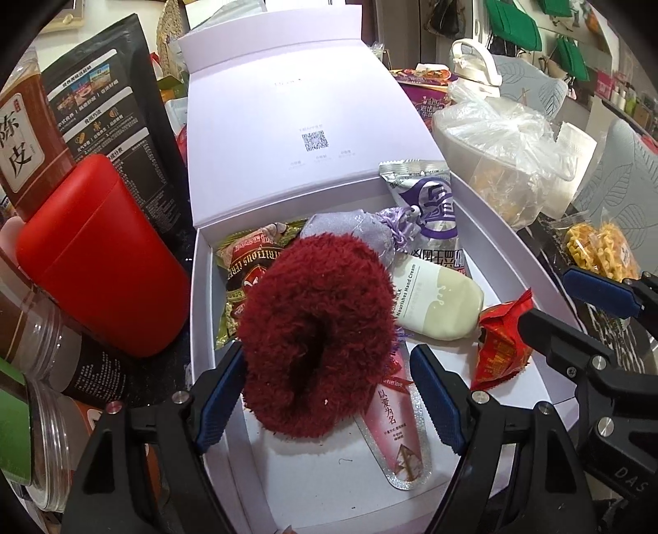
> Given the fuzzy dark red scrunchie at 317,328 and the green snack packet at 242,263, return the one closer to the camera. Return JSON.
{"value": "fuzzy dark red scrunchie"}
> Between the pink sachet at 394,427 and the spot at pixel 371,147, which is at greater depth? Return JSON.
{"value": "spot at pixel 371,147"}
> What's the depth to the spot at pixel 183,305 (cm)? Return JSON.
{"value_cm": 18.5}
